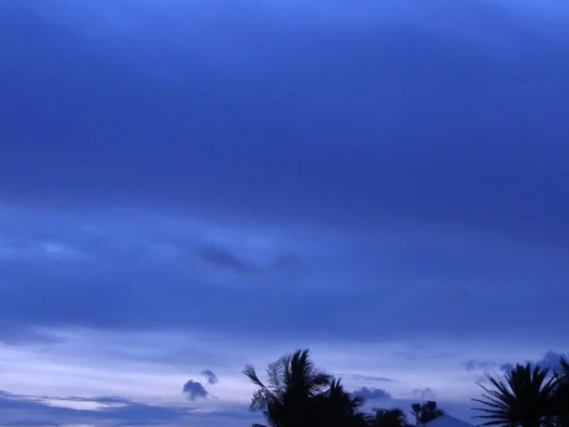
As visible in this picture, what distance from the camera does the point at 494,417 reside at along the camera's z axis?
32216 mm

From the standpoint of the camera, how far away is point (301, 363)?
1628 inches

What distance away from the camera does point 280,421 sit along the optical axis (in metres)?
40.9

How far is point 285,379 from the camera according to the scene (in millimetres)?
41361
